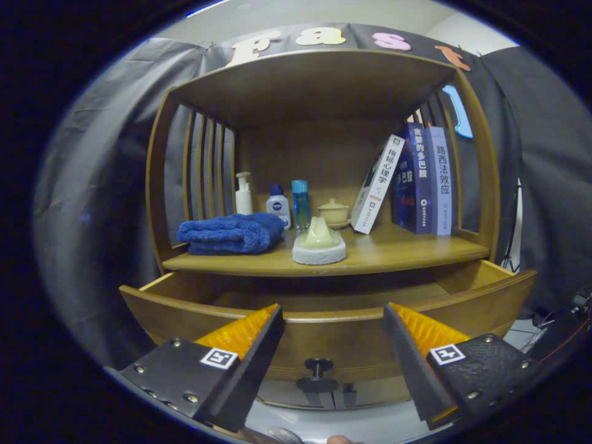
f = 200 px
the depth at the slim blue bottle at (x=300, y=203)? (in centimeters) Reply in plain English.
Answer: It's 50.5 centimeters away.
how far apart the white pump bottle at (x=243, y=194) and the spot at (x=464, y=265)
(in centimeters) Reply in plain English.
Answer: Around 53.8 centimeters, point to point.
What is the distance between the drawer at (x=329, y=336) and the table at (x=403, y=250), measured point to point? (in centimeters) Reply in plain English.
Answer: 19.4 centimeters
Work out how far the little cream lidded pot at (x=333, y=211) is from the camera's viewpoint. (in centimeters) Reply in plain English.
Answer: 46.6 centimeters, roughly.
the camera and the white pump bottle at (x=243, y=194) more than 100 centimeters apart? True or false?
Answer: False.
